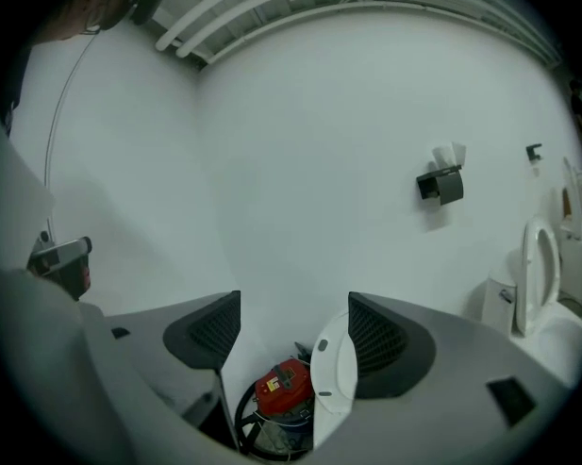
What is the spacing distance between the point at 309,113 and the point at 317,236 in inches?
24.42

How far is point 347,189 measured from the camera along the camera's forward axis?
58.3cm

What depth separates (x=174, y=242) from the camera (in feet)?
1.878

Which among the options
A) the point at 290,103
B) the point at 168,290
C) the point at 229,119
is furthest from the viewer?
the point at 229,119

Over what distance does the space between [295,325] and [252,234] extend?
1.956 ft

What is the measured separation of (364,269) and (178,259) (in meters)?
0.873

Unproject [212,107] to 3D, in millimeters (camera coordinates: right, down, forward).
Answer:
(-588, -922, 758)

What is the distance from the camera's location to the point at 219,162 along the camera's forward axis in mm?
783

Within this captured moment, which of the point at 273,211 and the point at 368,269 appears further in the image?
the point at 273,211

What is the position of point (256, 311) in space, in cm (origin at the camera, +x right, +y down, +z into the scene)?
(-22.8, 51.5, 84.4)

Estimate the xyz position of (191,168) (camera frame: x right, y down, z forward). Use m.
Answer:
(-0.612, -0.390, 0.726)

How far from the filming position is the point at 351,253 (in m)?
0.615

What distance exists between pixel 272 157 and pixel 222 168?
34.6cm

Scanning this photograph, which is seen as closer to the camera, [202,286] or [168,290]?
[168,290]

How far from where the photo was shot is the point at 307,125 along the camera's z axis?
59.2 cm

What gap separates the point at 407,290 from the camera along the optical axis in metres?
0.540

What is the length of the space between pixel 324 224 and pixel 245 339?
0.836 m

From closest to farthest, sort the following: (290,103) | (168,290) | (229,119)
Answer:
(168,290)
(290,103)
(229,119)

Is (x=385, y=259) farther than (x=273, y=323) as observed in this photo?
No

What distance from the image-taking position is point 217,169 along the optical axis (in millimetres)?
794

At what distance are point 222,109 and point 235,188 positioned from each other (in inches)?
24.10

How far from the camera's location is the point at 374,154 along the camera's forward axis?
0.519 meters

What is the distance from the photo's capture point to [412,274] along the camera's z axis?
1.733ft
